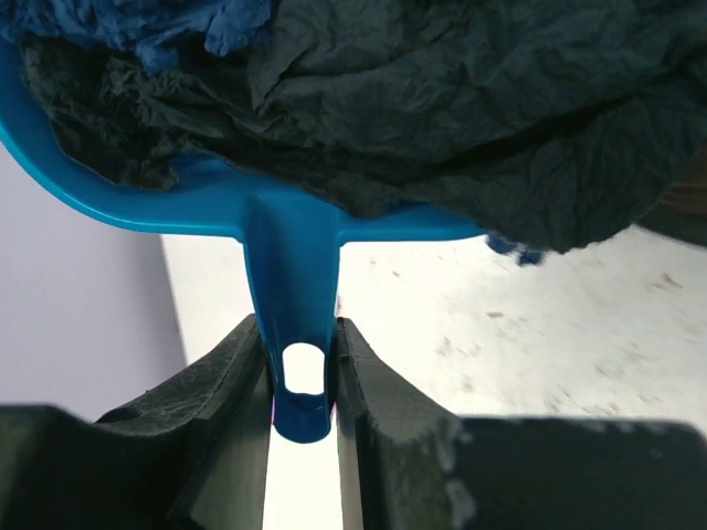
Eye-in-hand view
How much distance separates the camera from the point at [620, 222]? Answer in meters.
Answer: 0.087 m
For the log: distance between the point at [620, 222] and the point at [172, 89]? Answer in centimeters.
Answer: 8.4 cm
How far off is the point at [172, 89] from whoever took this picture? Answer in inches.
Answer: 3.4 in
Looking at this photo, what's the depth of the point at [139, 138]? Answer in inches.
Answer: 3.7 in
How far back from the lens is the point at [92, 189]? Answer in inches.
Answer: 3.8 in
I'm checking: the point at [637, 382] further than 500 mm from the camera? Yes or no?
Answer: no
